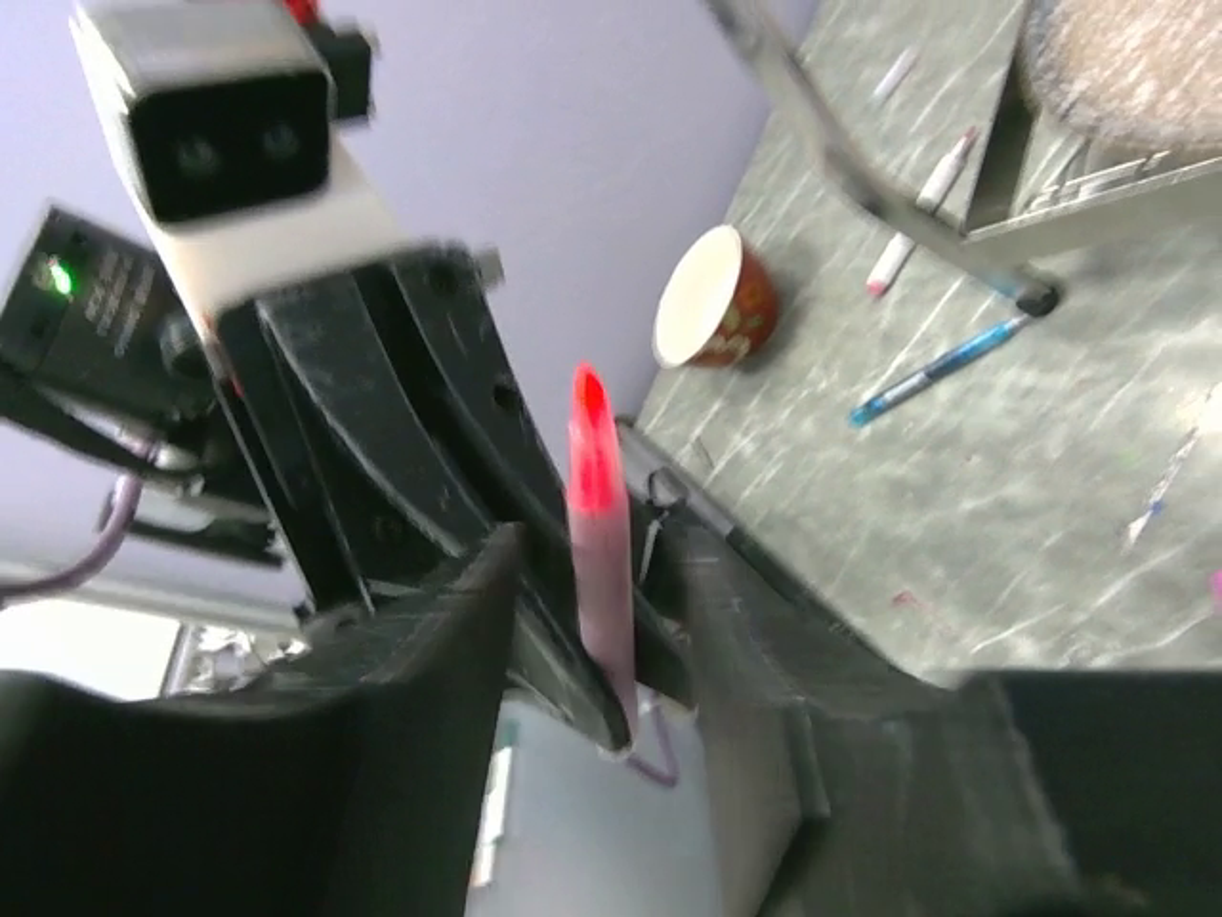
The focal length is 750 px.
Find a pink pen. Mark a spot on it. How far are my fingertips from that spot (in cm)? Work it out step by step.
Where the fingertips would meet: pixel (598, 548), depth ≈ 14.9 cm
Pink pen: pixel (600, 535), depth ≈ 13.6 cm
Ahead = object depth − fingertip depth = 13.6 − 14.9 = -1.3 cm
Right of the fingertips ≈ 0.1 cm
Down from the fingertips ≈ -0.4 cm
Distance = √(ahead² + right² + down²) = √((-1.3)² + 0.1² + (-0.4)²) = 1.4 cm
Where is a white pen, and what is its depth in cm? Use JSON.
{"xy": [951, 163], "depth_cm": 47.0}
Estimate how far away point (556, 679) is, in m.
0.157
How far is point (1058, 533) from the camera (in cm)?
34.5
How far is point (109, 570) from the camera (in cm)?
69.6
